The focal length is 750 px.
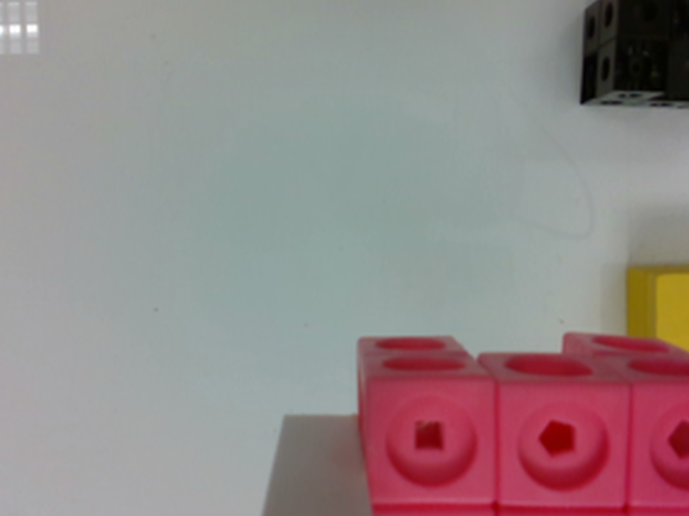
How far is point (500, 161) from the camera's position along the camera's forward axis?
30.5 cm

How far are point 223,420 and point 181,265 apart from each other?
0.07 metres

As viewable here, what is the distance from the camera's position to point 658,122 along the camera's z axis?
0.999 ft

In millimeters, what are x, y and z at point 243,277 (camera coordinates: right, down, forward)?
(-41, 8, 308)

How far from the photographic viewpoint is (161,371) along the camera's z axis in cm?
31.1

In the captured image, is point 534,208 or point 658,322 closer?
point 658,322

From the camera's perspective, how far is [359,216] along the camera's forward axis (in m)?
0.31

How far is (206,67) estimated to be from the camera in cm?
30.2

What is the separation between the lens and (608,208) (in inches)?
12.09

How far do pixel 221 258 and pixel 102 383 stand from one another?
0.232 feet

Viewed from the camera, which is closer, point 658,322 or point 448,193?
point 658,322

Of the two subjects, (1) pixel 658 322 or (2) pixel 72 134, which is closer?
(1) pixel 658 322

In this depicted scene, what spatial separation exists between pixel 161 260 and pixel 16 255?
0.06 metres

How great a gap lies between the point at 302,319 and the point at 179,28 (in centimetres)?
12.7

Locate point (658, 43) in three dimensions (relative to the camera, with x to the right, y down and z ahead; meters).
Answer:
(0.110, -0.076, 0.267)

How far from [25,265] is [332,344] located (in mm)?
127

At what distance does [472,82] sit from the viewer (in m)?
0.30

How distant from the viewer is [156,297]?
30.9 centimetres

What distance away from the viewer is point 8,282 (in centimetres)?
30.7

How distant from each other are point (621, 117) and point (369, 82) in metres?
0.10

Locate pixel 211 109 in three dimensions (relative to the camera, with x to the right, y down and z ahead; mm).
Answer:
(-53, -59, 303)
